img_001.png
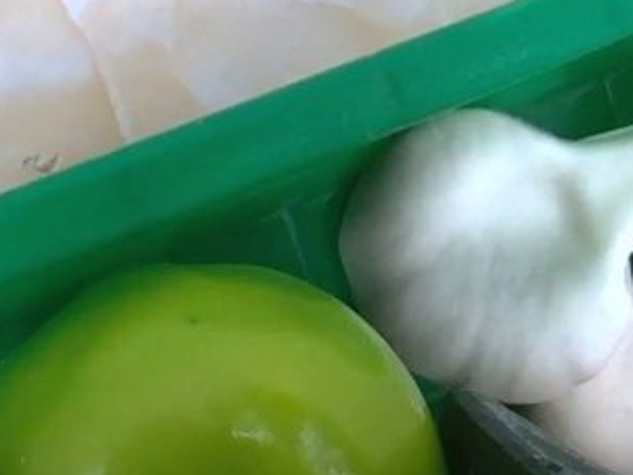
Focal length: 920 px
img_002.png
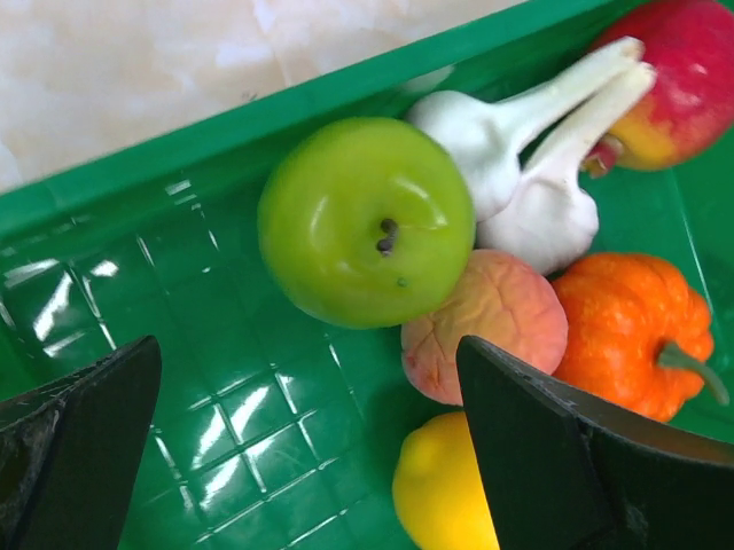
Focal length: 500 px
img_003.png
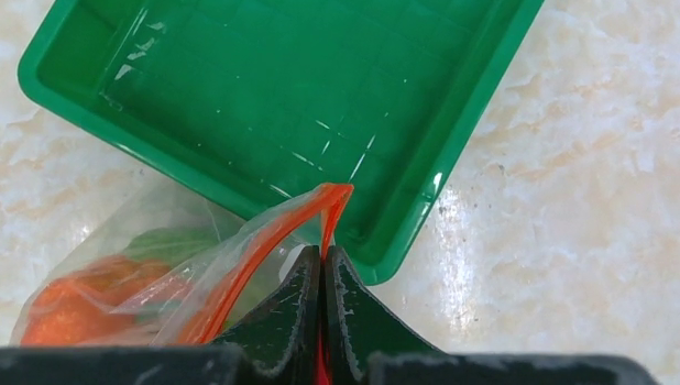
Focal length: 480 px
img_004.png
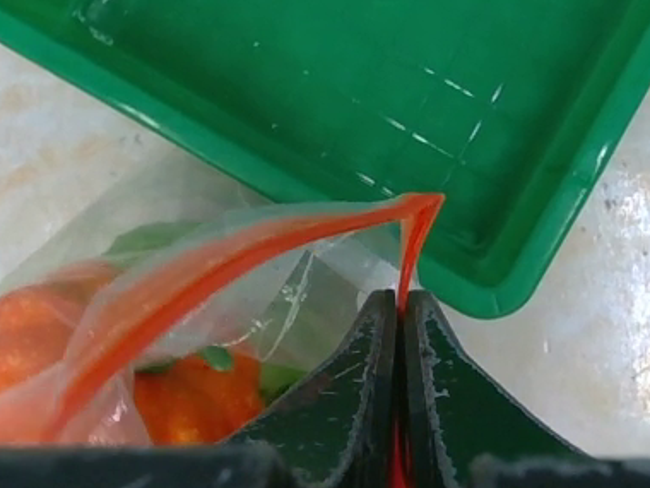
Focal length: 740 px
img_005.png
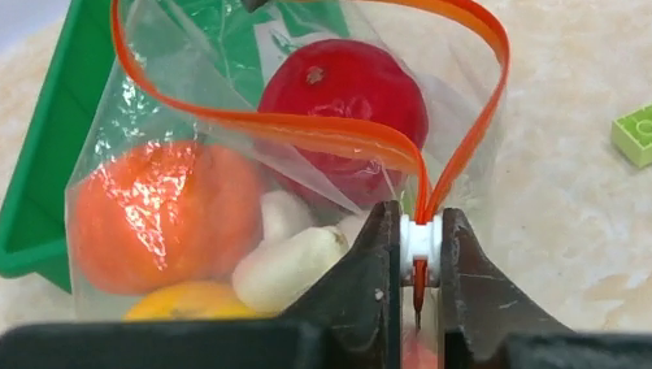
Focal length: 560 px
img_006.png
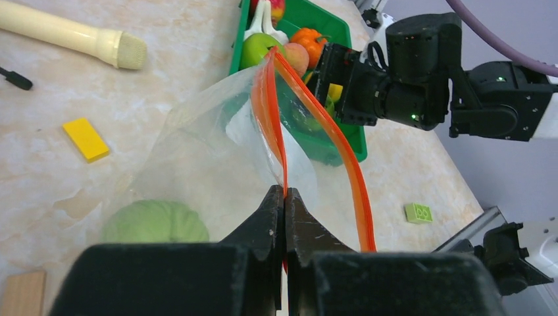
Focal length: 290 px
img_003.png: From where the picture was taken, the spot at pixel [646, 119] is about 341 mm away.
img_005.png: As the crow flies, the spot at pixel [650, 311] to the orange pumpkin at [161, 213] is 258 mm.
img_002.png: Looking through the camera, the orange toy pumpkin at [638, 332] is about 220 mm away.
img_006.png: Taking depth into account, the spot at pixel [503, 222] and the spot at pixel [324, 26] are 655 mm apart.
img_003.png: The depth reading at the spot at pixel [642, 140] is 341 mm.
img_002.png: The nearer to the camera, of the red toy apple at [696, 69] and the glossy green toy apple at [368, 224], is the glossy green toy apple.
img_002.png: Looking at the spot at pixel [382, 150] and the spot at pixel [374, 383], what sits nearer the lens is the spot at pixel [382, 150].
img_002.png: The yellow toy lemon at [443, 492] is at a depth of 192 mm.
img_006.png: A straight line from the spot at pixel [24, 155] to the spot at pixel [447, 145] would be 877 mm long.
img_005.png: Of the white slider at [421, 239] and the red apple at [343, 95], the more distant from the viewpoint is the red apple.
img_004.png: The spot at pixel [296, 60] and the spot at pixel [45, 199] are 130 mm apart.
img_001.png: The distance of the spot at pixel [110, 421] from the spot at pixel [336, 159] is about 55 mm.
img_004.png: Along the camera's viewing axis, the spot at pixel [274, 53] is 327 mm out.
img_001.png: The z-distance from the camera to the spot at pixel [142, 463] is 106 mm.
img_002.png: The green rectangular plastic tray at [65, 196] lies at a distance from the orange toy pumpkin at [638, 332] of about 222 mm.
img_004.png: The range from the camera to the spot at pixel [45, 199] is 350 mm.
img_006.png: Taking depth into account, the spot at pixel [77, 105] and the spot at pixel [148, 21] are 194 mm apart.
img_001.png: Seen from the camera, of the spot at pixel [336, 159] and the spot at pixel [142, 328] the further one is the spot at pixel [336, 159].
